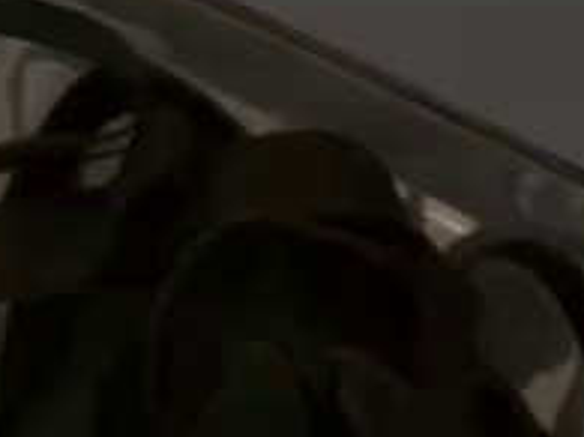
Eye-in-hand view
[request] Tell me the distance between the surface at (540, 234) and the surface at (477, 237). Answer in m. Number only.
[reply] 0.015
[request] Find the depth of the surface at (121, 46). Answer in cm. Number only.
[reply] 21.5
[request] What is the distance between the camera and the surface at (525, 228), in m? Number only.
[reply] 0.226
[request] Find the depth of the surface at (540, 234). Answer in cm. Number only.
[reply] 22.5
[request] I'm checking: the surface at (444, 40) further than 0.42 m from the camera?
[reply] no
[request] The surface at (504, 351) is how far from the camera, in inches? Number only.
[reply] 8.6
